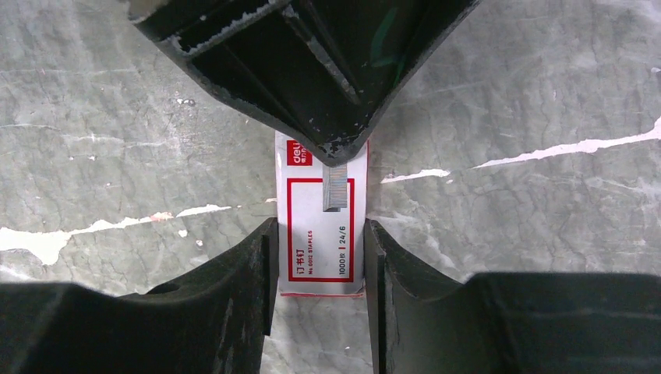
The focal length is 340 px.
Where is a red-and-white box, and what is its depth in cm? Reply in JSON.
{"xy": [319, 234], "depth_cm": 13.9}
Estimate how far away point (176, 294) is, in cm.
6.8
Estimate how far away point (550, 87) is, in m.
0.147
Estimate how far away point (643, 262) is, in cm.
15.6
